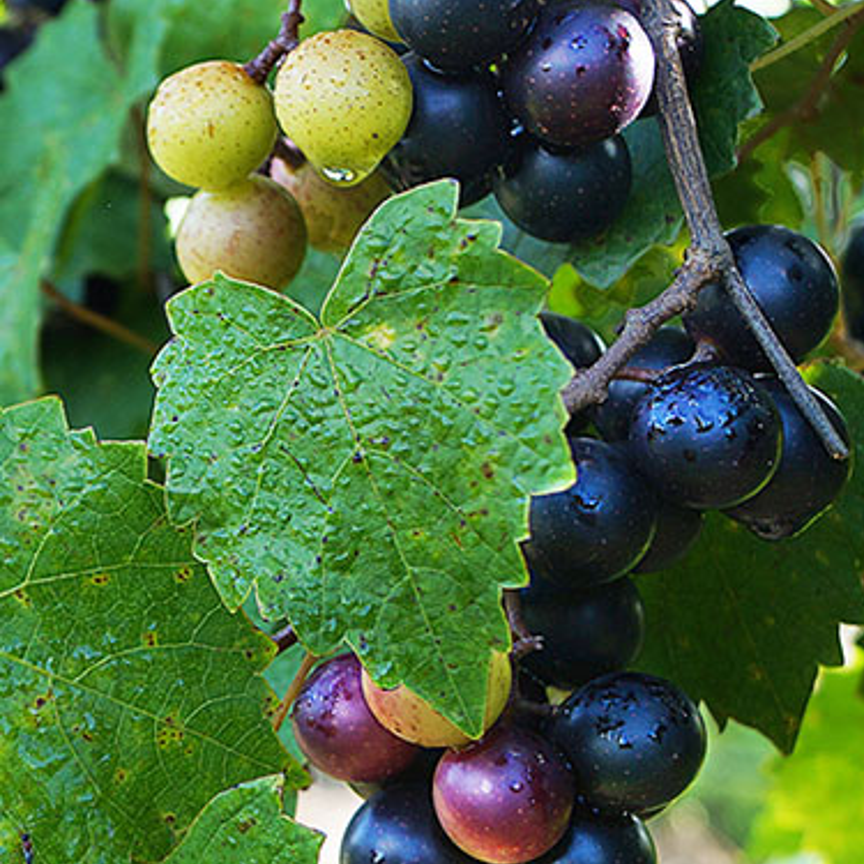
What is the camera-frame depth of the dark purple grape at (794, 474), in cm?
43.6
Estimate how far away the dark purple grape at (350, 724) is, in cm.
44.2
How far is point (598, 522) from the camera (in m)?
0.425
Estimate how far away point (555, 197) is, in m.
0.462
